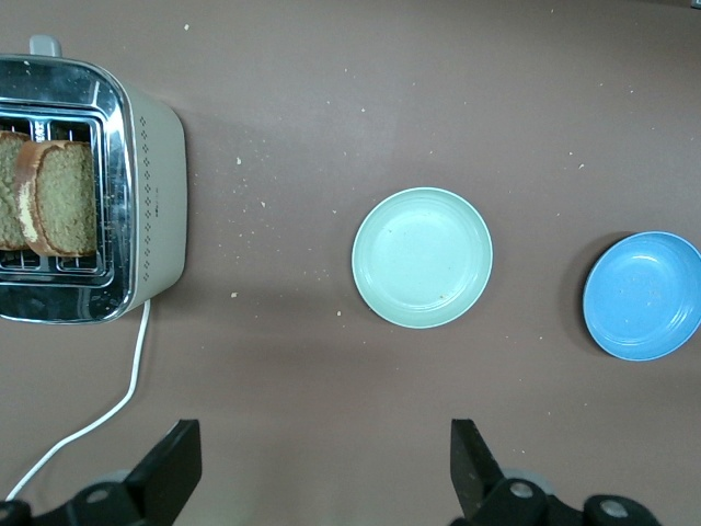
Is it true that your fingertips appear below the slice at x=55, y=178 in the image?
yes

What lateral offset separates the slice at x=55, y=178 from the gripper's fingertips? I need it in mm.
249 millimetres to the left

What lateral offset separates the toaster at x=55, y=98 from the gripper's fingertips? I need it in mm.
257 millimetres to the left

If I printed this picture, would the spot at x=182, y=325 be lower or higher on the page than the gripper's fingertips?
higher

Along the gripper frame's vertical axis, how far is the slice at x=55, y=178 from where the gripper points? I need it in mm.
122 millimetres up

